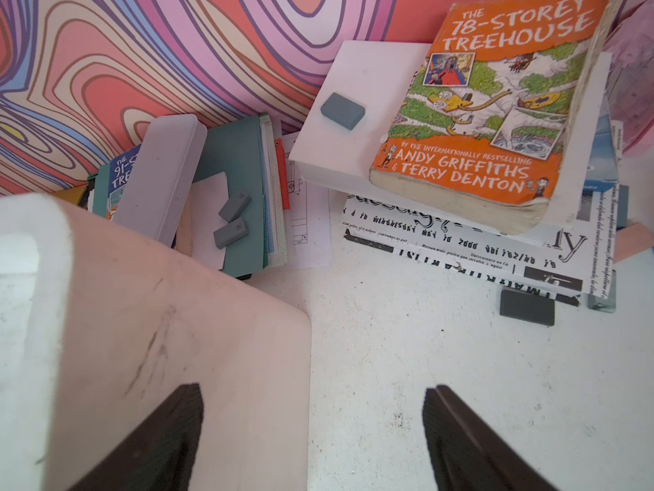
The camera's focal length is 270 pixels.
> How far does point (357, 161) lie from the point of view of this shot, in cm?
28.4
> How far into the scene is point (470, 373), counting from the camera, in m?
0.286
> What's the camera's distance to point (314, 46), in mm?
353
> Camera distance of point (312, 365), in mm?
323
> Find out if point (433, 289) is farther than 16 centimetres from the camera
yes
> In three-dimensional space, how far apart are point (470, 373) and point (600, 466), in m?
0.113
